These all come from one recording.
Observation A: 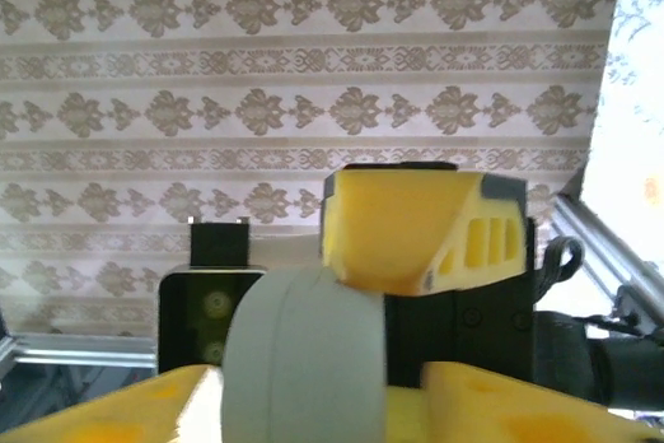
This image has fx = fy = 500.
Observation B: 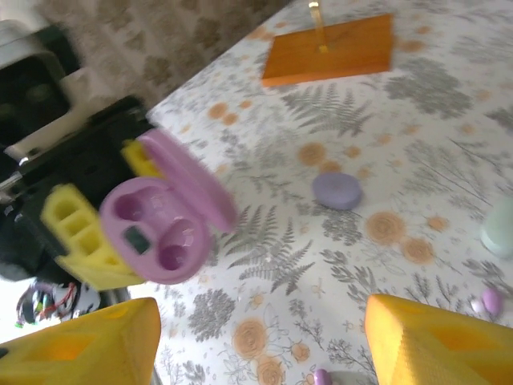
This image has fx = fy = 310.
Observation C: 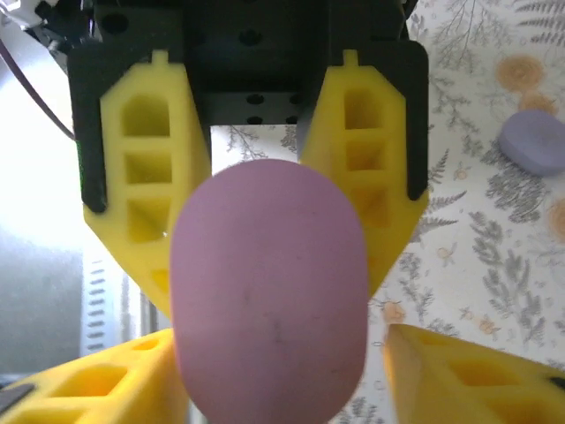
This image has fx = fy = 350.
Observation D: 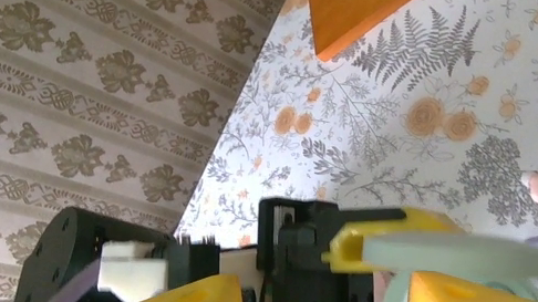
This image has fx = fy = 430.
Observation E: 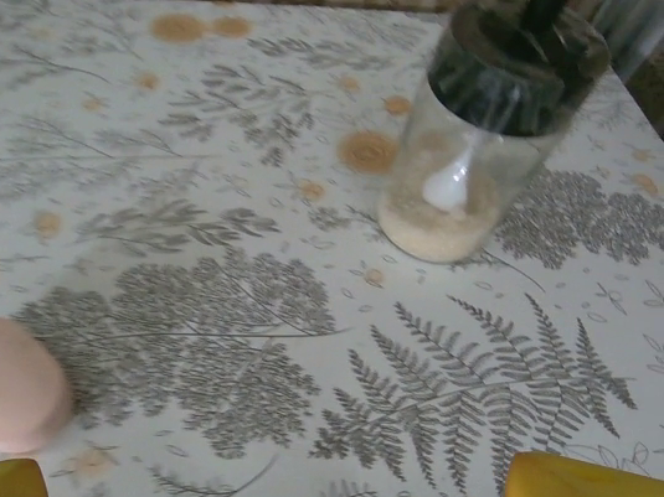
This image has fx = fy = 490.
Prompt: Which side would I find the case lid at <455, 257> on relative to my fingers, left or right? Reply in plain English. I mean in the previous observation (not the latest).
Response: The case lid at <455, 257> lies to the gripper's right.

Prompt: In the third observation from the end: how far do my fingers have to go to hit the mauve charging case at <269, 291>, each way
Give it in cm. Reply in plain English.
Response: Along the gripper's own axes, the mauve charging case at <269, 291> is offset from the fingertips by 0.4 centimetres to the left, 3.0 centimetres up and 1.6 centimetres back.

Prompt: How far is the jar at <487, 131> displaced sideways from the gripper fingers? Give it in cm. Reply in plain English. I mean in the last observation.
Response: The TCP must translate sideways to align with the jar at <487, 131>, by 8.7 centimetres to the right.

